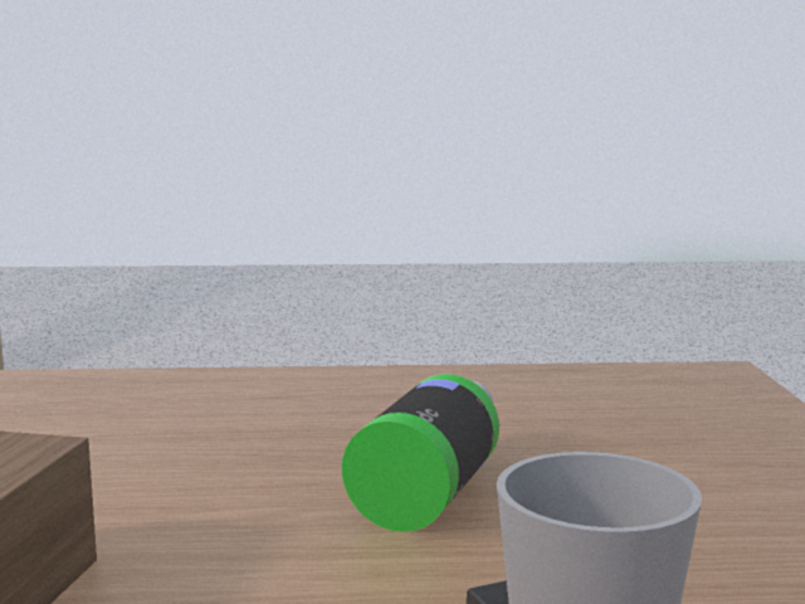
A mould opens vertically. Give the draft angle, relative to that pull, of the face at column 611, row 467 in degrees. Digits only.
7
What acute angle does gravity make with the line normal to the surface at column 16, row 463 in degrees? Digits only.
0
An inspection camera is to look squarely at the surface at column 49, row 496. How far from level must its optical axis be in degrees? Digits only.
0
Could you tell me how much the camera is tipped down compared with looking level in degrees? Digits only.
13
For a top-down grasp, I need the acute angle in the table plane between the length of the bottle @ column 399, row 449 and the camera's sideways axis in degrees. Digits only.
69
